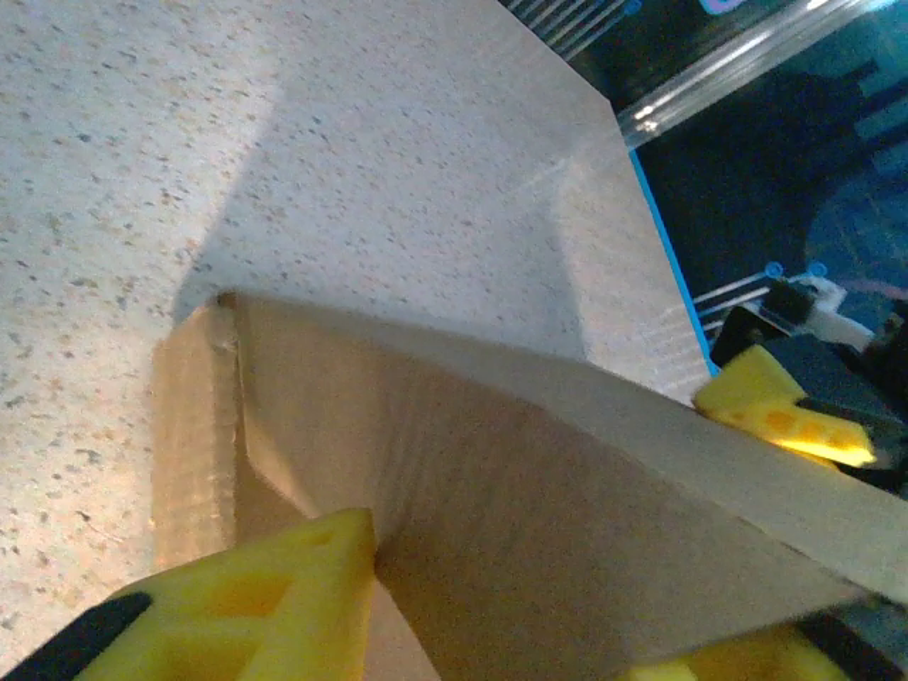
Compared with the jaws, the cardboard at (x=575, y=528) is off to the right.
